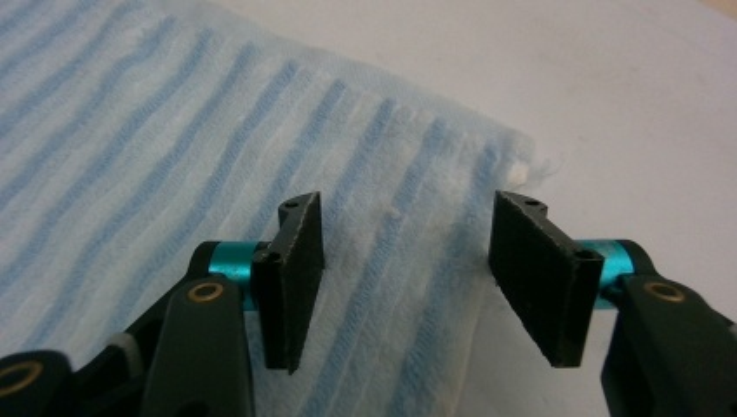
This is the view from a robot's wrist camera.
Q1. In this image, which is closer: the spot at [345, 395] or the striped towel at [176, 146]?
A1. The spot at [345, 395].

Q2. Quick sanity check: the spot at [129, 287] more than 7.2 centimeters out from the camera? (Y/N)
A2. Y.

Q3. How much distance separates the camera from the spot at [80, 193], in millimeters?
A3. Around 118 millimeters.

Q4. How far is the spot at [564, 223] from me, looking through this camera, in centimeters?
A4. Around 11.3 centimeters.

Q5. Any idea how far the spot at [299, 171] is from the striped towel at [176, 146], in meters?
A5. Around 0.043 meters.

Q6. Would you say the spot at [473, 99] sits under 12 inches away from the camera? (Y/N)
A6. Y.

